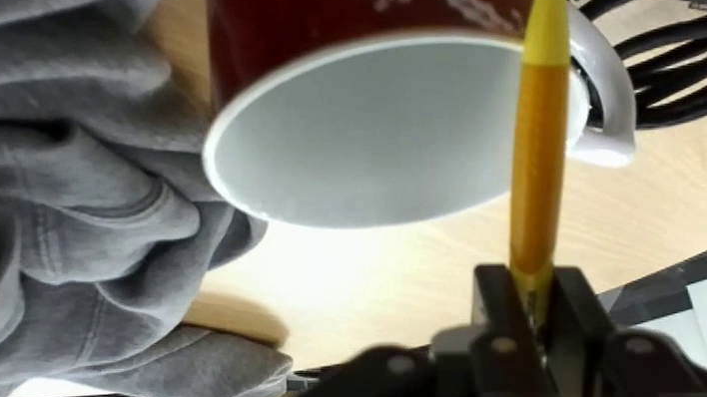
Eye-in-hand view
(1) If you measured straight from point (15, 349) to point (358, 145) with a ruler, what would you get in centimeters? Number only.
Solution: 23.2
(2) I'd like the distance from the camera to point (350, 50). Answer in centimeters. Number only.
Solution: 14.1
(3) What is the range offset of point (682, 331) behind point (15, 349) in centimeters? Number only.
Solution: 307.3
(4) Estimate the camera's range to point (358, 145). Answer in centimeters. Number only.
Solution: 21.2
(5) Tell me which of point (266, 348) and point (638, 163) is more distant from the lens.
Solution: point (266, 348)
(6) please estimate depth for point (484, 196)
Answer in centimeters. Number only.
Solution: 21.0
